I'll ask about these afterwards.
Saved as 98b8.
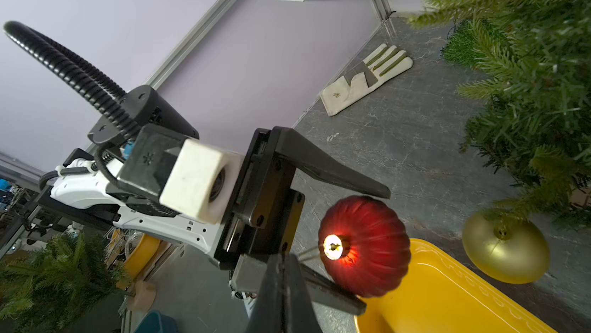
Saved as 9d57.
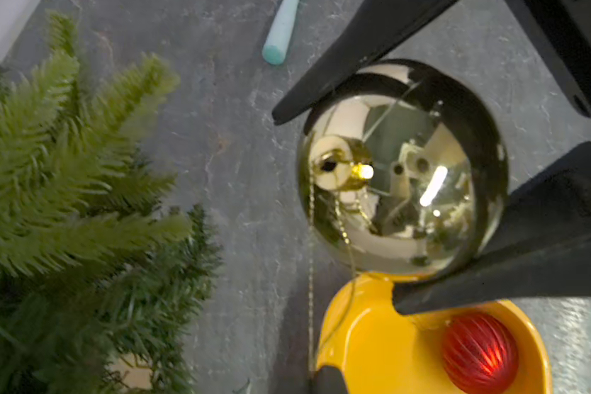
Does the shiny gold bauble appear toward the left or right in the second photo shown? Right
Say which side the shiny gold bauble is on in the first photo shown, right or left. Right
